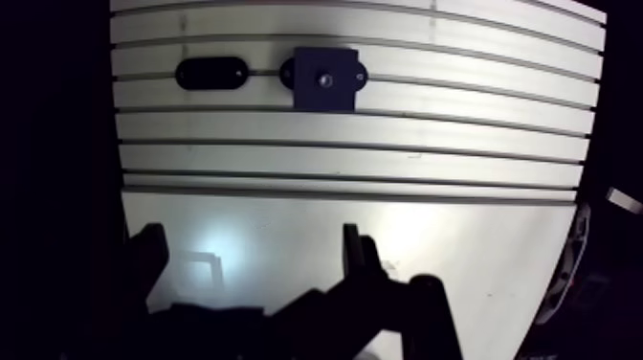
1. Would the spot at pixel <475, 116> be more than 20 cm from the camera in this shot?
yes
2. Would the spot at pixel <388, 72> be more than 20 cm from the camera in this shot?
yes
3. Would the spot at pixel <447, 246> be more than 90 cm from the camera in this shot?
no
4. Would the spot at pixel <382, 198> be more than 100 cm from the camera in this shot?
no
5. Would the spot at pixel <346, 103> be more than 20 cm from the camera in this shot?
yes
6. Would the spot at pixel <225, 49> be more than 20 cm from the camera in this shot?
yes
